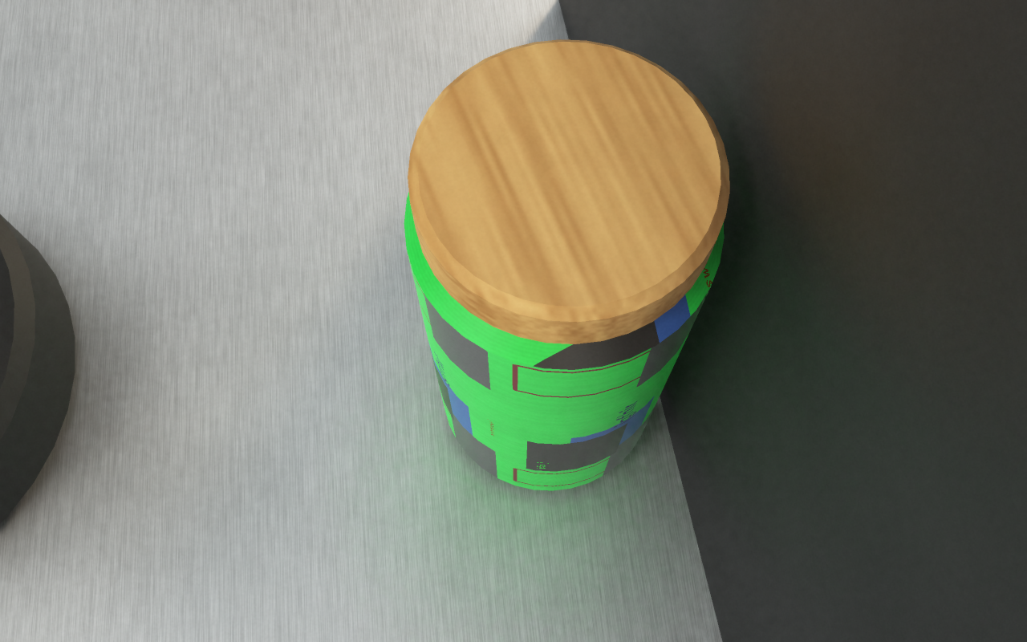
Question: From where this photo was taken, how far away is pixel [583, 354]? No need to be exact.
Answer: 18 centimeters.

Question: From where this photo was taken, how far away is the jar at pixel [562, 251]? No need to be exact.
Answer: 17 centimeters.

Question: From where this photo was taken, how far away is pixel [38, 573]? No need to be exact.
Answer: 28 centimeters.

Question: From where this photo was taken, how far away is pixel [602, 416]? No need to be exact.
Answer: 22 centimeters.

